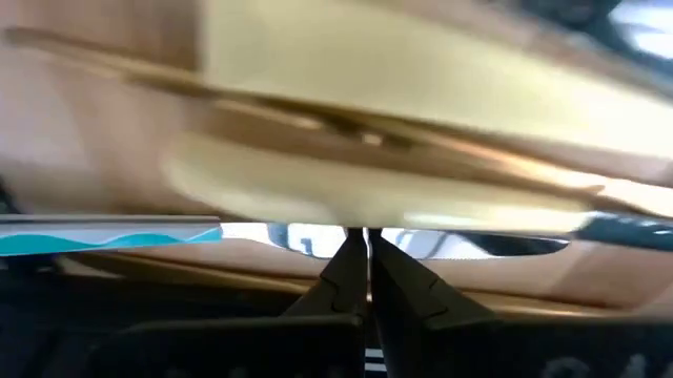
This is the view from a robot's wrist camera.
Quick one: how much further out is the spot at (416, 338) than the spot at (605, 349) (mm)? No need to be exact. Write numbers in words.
Twenty-six millimetres
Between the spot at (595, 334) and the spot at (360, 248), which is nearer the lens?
The spot at (595, 334)
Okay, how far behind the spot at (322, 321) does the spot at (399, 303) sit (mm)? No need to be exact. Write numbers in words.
Thirty-five millimetres
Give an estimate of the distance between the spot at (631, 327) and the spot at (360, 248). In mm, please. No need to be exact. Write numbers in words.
Sixty-two millimetres
